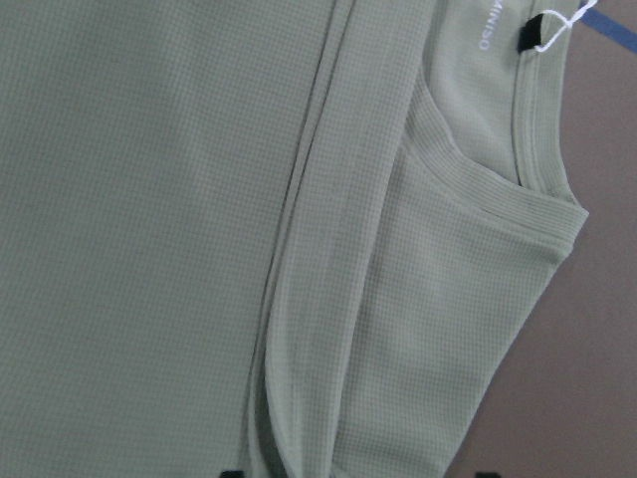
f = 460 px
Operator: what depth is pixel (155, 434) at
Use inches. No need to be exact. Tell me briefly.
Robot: The z-distance from the camera to pixel (155, 434) is 7 inches.
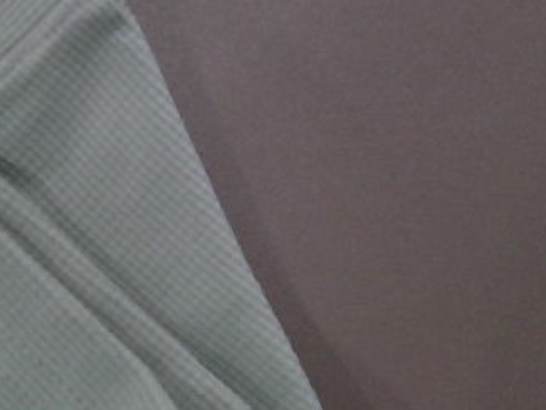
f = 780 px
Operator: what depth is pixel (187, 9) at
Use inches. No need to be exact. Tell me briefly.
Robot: The z-distance from the camera to pixel (187, 9) is 7 inches.
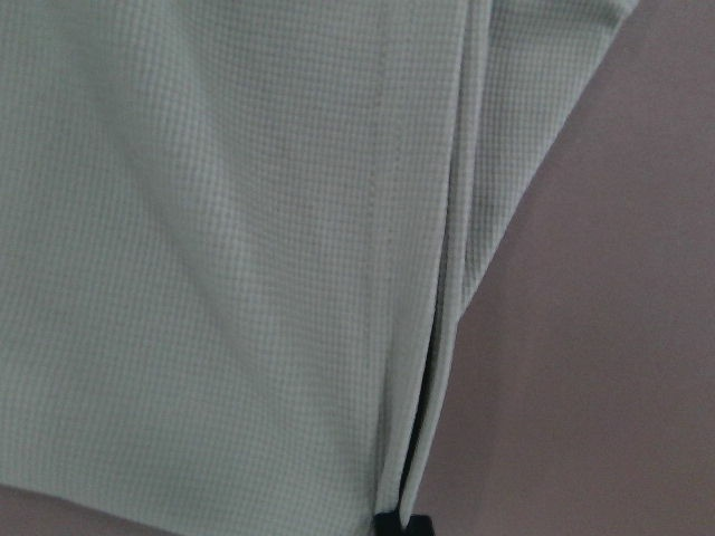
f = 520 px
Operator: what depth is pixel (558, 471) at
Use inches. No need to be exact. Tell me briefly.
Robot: The z-distance from the camera to pixel (558, 471) is 7 inches.
